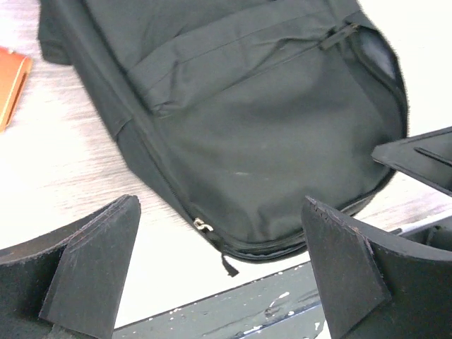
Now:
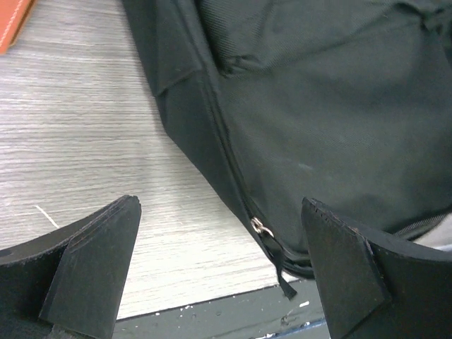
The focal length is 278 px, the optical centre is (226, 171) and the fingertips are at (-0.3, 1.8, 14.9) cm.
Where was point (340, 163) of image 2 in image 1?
[271, 165]
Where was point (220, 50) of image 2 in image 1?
[147, 102]
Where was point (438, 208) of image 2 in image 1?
[369, 189]
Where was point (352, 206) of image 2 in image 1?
[294, 199]
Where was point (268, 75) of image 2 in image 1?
[191, 111]
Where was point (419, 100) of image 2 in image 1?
[327, 104]
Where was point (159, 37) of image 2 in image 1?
[102, 101]
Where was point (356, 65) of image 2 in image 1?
[265, 89]
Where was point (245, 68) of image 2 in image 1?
[169, 111]
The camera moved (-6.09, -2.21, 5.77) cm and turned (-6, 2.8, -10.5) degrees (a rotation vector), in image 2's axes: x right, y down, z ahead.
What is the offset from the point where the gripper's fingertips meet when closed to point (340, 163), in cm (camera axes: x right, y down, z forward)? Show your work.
In image 1: (271, 165)
Lens distortion: small
Without the rotation = (271, 165) rotated by (6, -2.8, 10.5) degrees = (260, 143)
Shift in x = 260 - 340 = -80 px
Pixels from centre = 260 - 226 = 34 px
Depth = (focal length · move right - pixels from centre · move ahead) / shift = (278 · (-6.09) - 34 · 5.77) / (-80) = (-1693.02 - 196.18) / (-80) = -1889.2 / (-80) = 23.6 cm
Right of the camera = (x - centre x) · depth / focal length = (340 - 226) · 23.6 / 278 = 9.7 cm
Down from the camera = (y - centre y) · depth / focal length = (163 - 171) · 23.6 / 278 = -0.7 cm
Offset = (right, down, depth) - fingertips = (9.7, -0.7, 23.6) - (-0.3, 1.8, 14.9) = (10.0, -2.5, 8.7) cm
Between the fingers? no
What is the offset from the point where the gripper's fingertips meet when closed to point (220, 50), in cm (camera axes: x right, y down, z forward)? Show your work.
In image 1: (147, 102)
Lens distortion: small
Without the rotation = (147, 102) rotated by (6, -2.8, 10.5) degrees = (147, 54)
Shift in x = 147 - 220 = -73 px
Pixels from centre = 147 - 226 = -79 px
Depth = (focal length · move right - pixels from centre · move ahead) / shift = (278 · (-6.09) - (-79) · 5.77) / (-73) = (-1693.02 - (-455.83)) / (-73) = -1237.19 / (-73) = 16.9 cm
Right of the camera = (x - centre x) · depth / focal length = (220 - 226) · 16.9 / 278 = -0.4 cm
Down from the camera = (y - centre y) · depth / focal length = (50 - 171) · 16.9 / 278 = -7.4 cm
Offset = (right, down, depth) - fingertips = (-0.4, -7.4, 16.9) - (-0.3, 1.8, 14.9) = (-0.1, -9.2, 2.0) cm
Between the fingers? no
